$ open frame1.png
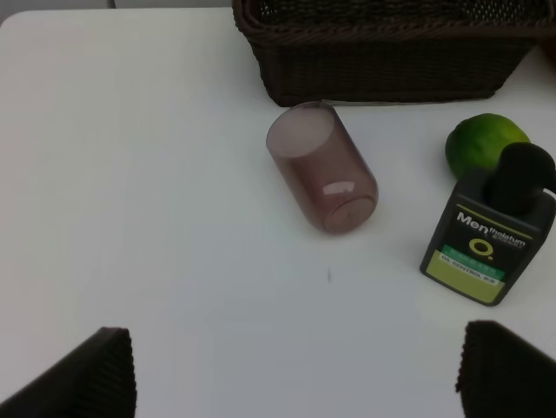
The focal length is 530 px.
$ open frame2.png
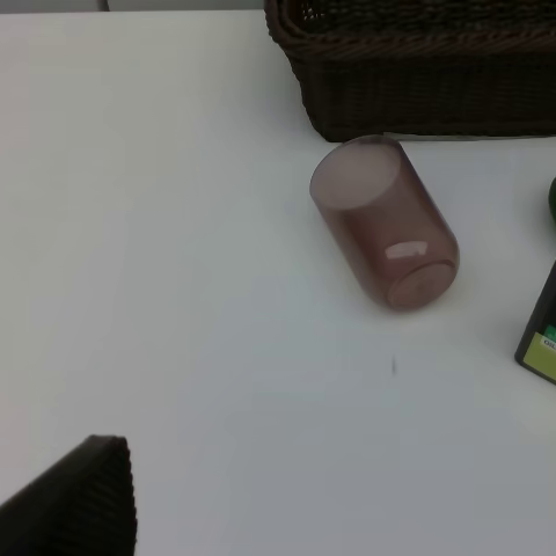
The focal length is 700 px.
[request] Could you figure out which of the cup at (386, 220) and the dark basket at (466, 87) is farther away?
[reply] dark basket
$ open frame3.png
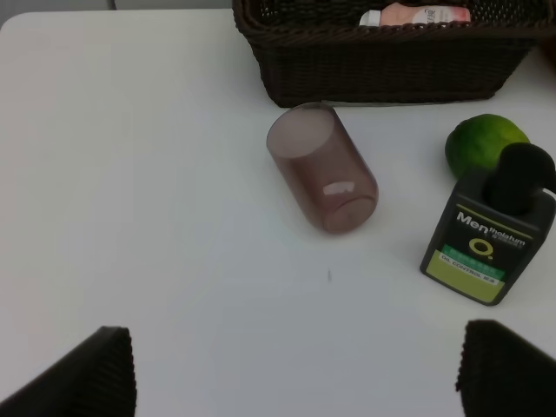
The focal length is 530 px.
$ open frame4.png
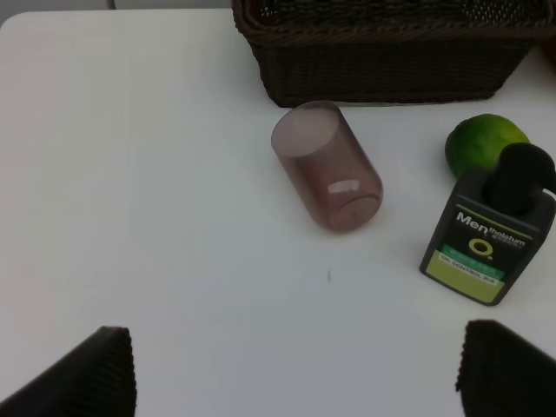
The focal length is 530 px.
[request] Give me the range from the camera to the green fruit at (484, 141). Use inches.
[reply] 17.3
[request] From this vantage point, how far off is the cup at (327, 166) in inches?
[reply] 16.1
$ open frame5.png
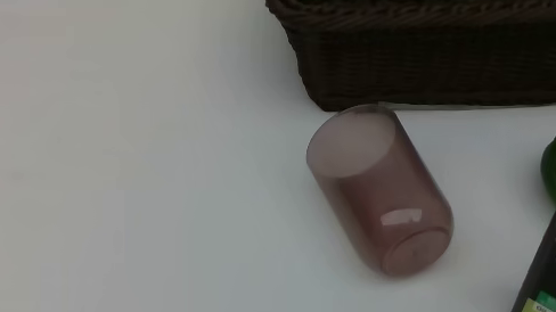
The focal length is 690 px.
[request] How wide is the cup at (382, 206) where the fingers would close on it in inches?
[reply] 2.2
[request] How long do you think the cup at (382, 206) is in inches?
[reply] 4.4
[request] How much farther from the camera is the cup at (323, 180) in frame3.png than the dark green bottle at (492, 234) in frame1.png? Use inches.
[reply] 2.6
